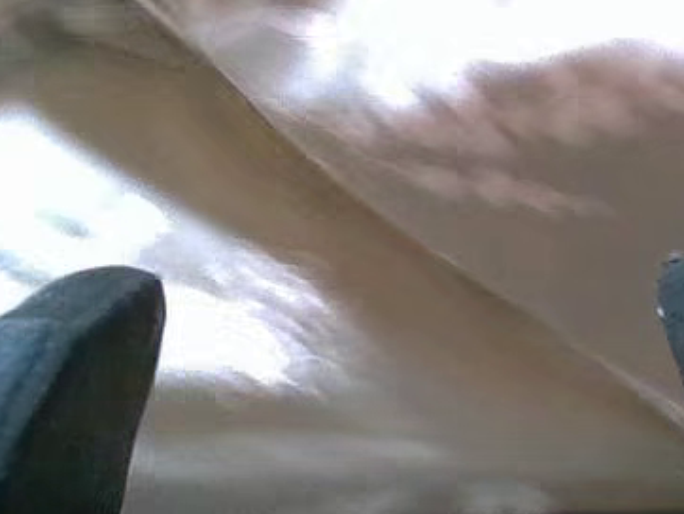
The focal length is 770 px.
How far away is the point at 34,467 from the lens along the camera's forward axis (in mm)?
66

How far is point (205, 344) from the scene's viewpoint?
0.210 meters

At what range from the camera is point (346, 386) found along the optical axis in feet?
0.697

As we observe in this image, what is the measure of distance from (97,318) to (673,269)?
0.232ft

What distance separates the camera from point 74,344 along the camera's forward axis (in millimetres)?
74

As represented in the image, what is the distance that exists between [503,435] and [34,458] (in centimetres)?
16.8

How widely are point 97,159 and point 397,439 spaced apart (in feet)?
0.381

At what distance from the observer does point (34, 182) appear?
215mm

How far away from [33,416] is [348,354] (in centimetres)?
14.6

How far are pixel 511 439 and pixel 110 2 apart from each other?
0.165 meters

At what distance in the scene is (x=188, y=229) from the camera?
209mm

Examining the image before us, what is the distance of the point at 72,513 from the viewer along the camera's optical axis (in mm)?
74

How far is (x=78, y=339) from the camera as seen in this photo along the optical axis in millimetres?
74

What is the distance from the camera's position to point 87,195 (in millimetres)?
213

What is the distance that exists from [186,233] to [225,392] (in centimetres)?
4.5

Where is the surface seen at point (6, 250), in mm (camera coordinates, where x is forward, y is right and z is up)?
(214, -92, 2)

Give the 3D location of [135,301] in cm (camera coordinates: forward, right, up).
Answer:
(8.9, -2.4, -0.5)

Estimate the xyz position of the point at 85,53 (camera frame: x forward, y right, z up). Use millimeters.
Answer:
(215, -71, 57)
